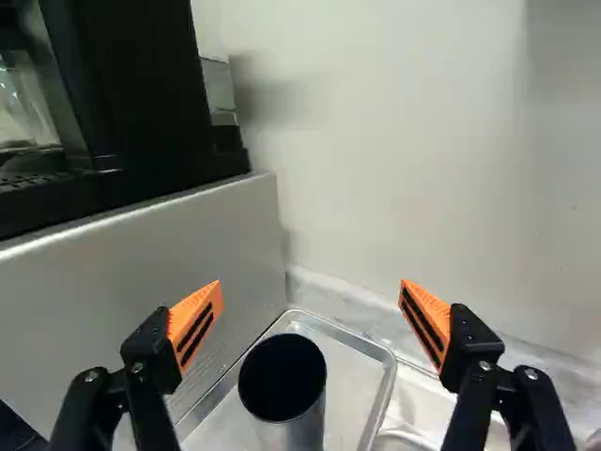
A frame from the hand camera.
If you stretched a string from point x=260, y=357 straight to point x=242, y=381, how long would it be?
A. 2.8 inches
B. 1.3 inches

B.

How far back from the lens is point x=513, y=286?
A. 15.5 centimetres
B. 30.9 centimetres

B.

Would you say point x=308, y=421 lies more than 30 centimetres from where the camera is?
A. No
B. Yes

A.

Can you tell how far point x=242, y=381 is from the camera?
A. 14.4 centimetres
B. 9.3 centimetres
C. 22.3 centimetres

C.

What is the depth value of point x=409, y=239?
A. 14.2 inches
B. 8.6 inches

A.

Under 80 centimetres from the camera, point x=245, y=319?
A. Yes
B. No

A.

